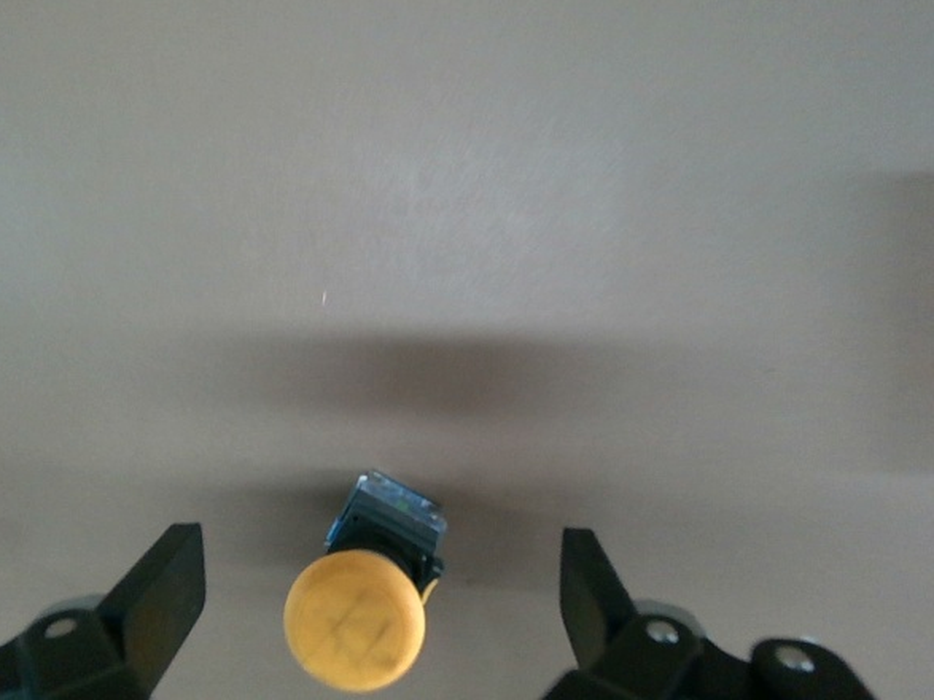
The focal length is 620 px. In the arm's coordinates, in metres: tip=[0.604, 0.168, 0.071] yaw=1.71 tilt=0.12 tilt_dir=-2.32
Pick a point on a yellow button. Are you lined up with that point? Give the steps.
Yellow button: pixel (358, 622)
Going straight down, the gripper lands at: (413, 469)
Gap right in the picture ≈ -0.008 m
Gap up in the picture ≈ -0.018 m
Picture right, in the arm's axes = (cos(yaw), sin(yaw)) = (cos(1.71), sin(1.71)) = (-0.139, 0.990)
Picture up, in the arm's axes = (-sin(yaw), cos(yaw)) = (-0.990, -0.139)
Move = gap right × picture right + gap up × picture up = -0.008 × (-0.139, 0.990) + (-0.018) × (-0.990, -0.139) = (0.019, -0.005) m
Goal = tip + move = (0.604, 0.168) + (0.019, -0.005) = (0.623, 0.163) m
Distance to move = √(0.019² + (-0.005)²) = 0.01965 m
Lined up (within 0.02 m)? 0.01965 < 0.02, so yes
